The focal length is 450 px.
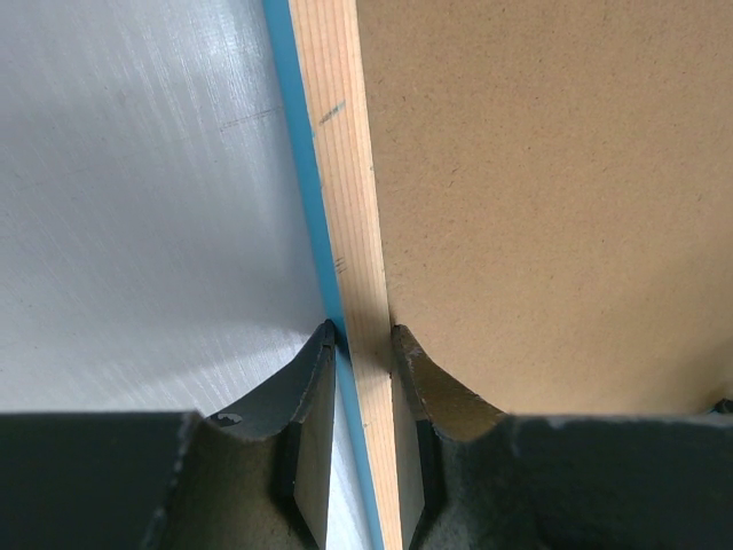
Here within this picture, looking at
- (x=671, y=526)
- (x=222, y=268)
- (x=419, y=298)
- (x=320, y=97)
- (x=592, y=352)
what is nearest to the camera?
(x=671, y=526)

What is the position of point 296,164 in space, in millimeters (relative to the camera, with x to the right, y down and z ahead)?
(-19, -31, 117)

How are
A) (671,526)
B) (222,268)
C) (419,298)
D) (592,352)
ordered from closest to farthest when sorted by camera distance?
(671,526) < (222,268) < (419,298) < (592,352)

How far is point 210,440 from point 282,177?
0.095 metres

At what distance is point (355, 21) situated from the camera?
98 millimetres

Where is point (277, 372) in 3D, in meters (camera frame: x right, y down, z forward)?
(-0.021, 0.020, 0.101)

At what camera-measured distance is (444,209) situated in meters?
0.137

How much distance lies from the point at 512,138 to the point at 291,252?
0.074 meters

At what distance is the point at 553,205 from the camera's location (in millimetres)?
155

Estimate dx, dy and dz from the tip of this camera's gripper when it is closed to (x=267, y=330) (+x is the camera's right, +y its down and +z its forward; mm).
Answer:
(-31, -2, -5)

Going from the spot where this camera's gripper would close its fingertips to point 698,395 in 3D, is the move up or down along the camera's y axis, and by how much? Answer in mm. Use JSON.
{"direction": "down", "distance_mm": 61}

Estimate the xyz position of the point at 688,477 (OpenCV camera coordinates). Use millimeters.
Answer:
(22, 14, 31)

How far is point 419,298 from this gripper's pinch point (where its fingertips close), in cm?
2.2

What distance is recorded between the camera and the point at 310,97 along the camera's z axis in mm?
101

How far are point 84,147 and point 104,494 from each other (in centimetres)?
9.4

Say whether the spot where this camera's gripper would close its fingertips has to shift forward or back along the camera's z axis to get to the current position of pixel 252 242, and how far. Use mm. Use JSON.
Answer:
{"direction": "back", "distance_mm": 23}

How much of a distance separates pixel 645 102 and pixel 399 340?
116 mm

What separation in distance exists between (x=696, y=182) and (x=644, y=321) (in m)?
0.072

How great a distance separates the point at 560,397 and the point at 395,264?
14.0 centimetres

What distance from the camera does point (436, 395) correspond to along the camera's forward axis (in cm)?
8.7

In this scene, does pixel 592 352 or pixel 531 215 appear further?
pixel 592 352

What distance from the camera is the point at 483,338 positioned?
0.579 ft

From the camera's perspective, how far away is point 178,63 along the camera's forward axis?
0.098 metres

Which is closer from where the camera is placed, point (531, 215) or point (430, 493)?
point (430, 493)

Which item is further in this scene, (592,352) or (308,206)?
(592,352)

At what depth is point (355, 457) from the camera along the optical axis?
0.178 m

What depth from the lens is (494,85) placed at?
0.399 ft
